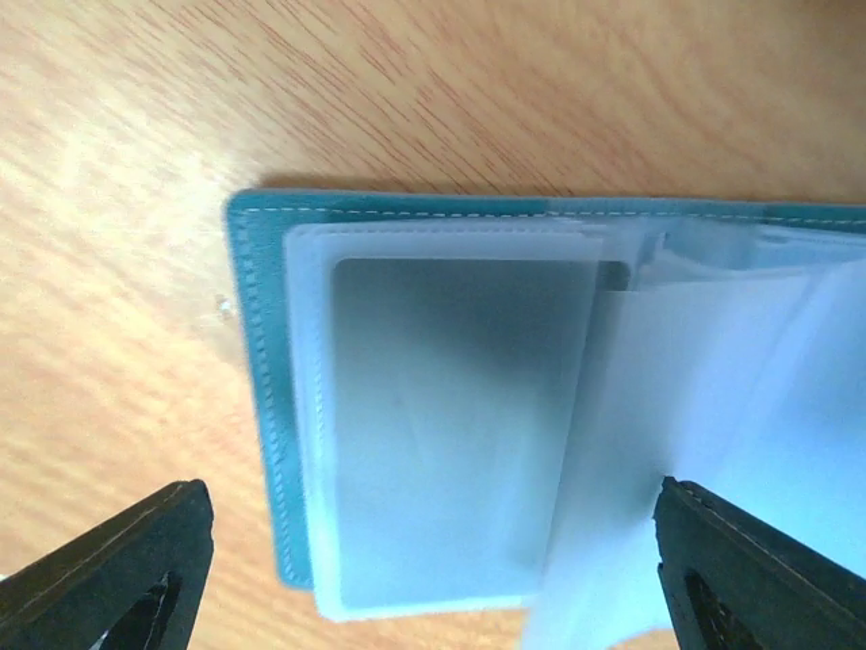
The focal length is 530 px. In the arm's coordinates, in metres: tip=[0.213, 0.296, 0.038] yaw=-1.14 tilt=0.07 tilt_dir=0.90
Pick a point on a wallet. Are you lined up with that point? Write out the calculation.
Wallet: at (485, 373)
Spot straight below the gripper: (436, 441)
Gap right in the image: about 0.010 m
Gap up in the image: about 0.017 m
Image right, in the arm's axes = (cos(yaw), sin(yaw)) = (cos(-1.14), sin(-1.14)) = (0.418, -0.909)
Image up, in the arm's axes = (-sin(yaw), cos(yaw)) = (0.909, 0.418)
Move = gap right * image right + gap up * image up = 0.010 * (0.418, -0.909) + 0.017 * (0.909, 0.418) = (0.020, -0.002) m
Target = tip + move = (0.213, 0.296) + (0.020, -0.002) = (0.233, 0.294) m
Distance to move = sqrt(0.020^2 + (-0.002)^2) = 0.02010 m
Lined up (within 0.02 m)? 0.02010 >= 0.02, so no
